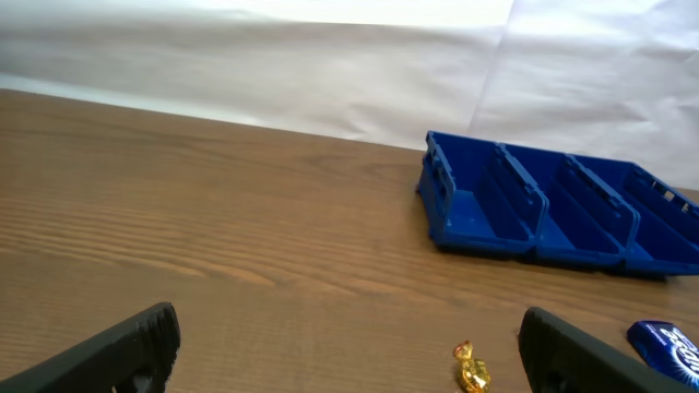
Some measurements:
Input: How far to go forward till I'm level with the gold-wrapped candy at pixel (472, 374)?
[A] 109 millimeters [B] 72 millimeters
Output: A
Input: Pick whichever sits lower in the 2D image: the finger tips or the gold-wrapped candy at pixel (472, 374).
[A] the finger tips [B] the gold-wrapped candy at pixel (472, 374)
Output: B
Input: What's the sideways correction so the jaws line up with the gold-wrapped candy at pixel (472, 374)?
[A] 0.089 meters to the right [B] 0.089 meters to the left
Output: A
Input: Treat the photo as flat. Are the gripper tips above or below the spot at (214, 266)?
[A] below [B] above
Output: A
